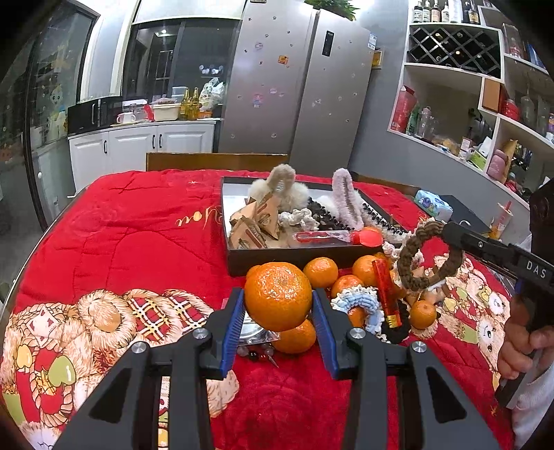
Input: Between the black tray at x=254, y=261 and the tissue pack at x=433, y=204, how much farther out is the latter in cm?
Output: 35.7
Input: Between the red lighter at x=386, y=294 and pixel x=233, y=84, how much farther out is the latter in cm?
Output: 71.6
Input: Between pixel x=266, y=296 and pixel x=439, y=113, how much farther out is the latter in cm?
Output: 69.5
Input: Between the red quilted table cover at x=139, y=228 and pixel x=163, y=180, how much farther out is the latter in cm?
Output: 14.9
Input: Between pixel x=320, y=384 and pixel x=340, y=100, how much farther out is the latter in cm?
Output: 96.5
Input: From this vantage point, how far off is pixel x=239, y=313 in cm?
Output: 10.1
